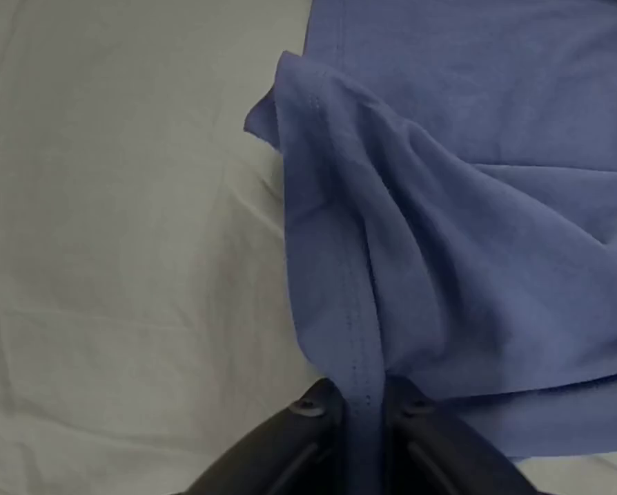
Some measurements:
camera to the spot at [345, 17] distance pls
a. 12 inches b. 8 inches
b
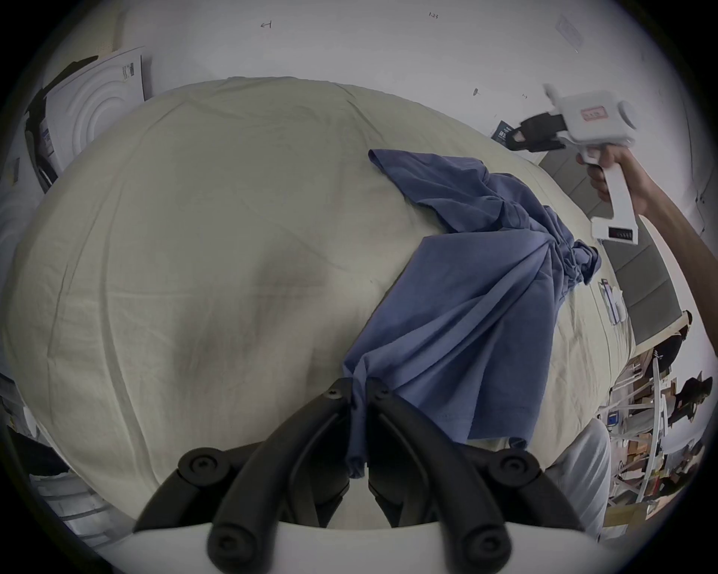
camera to the spot at [253, 295] distance pls
a. 9 inches b. 3 inches c. 5 inches d. 2 inches
c
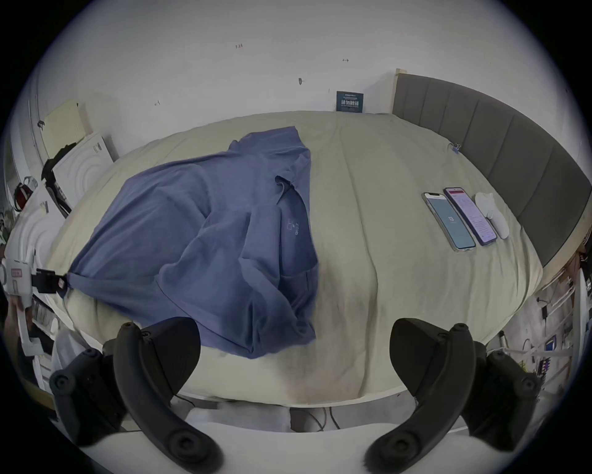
camera to the spot at [413, 253] distance pls
a. 8 inches b. 12 inches
a
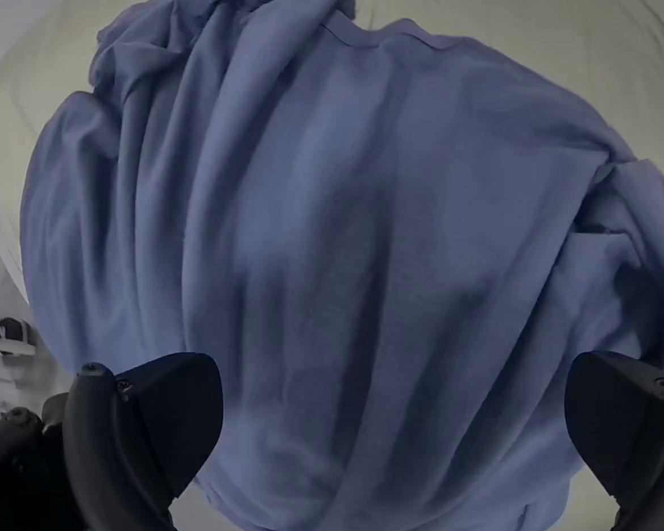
camera to the spot at [258, 216] distance pls
a. 3 inches b. 6 inches
b
